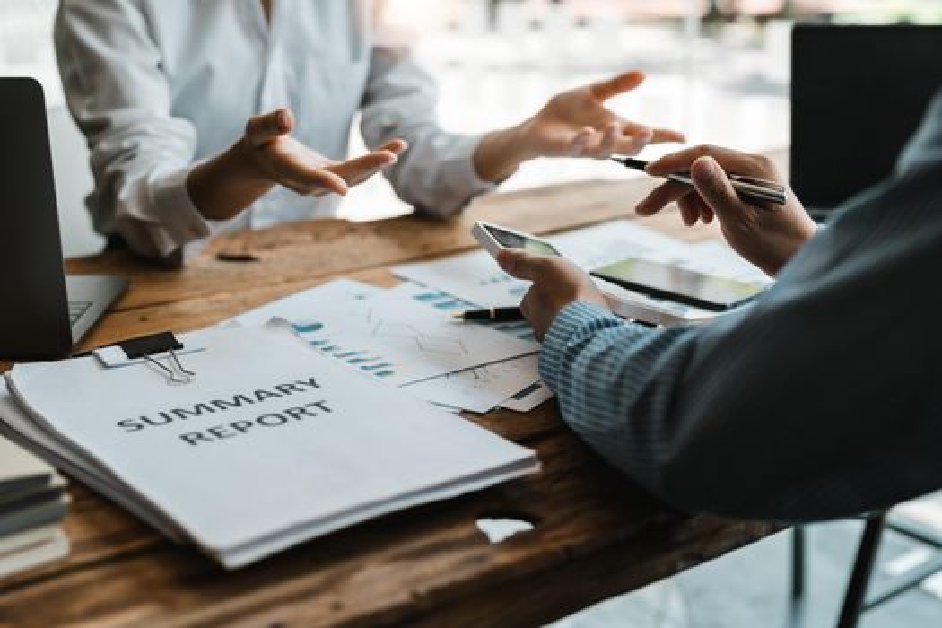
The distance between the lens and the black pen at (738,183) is 47 inches.
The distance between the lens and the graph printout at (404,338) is 46 inches.
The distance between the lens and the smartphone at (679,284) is 51 inches.
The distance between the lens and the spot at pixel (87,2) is 59 inches.
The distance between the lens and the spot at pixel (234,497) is 36 inches.
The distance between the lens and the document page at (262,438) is 38 inches.
